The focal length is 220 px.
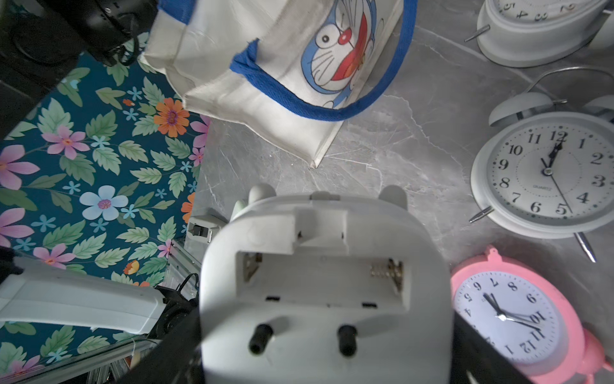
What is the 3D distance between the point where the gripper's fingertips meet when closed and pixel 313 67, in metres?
0.21

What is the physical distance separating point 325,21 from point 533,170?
23.5cm

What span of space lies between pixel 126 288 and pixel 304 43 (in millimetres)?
443

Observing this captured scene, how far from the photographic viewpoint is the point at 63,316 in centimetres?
30.5

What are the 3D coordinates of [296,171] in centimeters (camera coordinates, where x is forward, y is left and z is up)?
(42.7, 3.8, 2.9)

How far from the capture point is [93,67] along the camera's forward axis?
497 mm

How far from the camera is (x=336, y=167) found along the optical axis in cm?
37.5

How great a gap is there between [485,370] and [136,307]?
478 mm

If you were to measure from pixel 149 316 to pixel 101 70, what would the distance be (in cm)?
53.2

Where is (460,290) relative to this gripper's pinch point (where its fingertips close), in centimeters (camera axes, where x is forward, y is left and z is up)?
(14.3, -15.8, -5.6)

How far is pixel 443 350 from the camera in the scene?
2.42 inches

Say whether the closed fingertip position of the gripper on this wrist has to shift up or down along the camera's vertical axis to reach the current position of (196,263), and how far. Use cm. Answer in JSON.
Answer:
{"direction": "down", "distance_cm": 15.0}

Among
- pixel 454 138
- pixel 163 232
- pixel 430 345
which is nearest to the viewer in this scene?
pixel 430 345

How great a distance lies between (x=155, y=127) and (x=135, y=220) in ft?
0.85

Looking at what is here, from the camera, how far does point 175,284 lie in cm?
65.0

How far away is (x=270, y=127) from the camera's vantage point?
30.7cm

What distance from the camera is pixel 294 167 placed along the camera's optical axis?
0.43 m

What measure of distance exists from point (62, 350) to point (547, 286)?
0.97 meters

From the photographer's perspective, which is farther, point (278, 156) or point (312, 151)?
point (278, 156)

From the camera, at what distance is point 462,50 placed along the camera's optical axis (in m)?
0.28

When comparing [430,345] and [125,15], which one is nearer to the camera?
[430,345]

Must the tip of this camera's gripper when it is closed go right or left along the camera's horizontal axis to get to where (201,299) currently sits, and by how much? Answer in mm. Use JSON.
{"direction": "left", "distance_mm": 36}

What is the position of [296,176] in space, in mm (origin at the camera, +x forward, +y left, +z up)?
(426, 38, 21)

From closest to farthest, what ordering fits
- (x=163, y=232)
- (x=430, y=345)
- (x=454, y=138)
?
(x=430, y=345), (x=454, y=138), (x=163, y=232)

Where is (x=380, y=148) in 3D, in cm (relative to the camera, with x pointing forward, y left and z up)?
(33.4, -9.9, 5.5)

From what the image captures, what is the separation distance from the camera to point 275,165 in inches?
18.27

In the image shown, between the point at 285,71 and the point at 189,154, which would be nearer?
the point at 285,71
